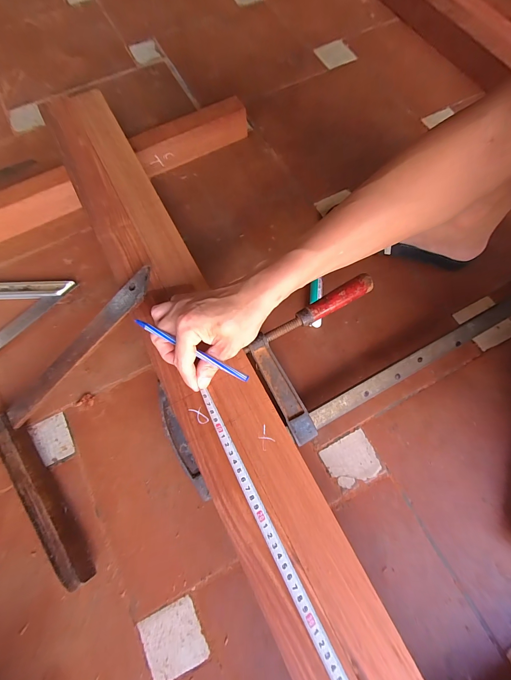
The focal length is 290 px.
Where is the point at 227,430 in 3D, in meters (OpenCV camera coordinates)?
(-0.031, 0.106, 0.317)

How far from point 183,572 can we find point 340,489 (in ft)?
0.76

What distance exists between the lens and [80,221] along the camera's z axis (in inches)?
21.88

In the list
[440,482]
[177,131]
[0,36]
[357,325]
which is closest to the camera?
[440,482]

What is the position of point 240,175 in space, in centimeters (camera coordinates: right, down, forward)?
(-2.9, -31.1, 60.3)

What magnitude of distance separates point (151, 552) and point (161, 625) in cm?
8.2

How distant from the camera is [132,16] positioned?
0.77 meters

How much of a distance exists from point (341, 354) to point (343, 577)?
0.29 m

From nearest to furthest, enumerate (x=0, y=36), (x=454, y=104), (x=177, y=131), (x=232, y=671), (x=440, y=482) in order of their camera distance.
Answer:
(x=232, y=671) < (x=440, y=482) < (x=177, y=131) < (x=454, y=104) < (x=0, y=36)

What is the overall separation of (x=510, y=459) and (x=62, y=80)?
44.54 inches

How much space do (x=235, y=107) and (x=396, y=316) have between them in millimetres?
490

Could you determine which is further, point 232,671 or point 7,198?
point 7,198

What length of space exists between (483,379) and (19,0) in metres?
1.31

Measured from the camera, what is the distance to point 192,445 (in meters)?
0.31

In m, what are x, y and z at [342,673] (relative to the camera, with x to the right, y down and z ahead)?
(0.077, 0.299, 0.228)

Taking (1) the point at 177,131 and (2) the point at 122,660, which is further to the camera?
(1) the point at 177,131

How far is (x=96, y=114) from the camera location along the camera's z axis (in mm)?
505

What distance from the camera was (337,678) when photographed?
227 millimetres

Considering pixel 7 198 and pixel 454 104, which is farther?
pixel 454 104

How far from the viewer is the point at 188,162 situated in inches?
23.91

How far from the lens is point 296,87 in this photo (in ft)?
2.29

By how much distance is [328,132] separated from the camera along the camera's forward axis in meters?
0.66

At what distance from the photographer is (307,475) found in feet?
0.98
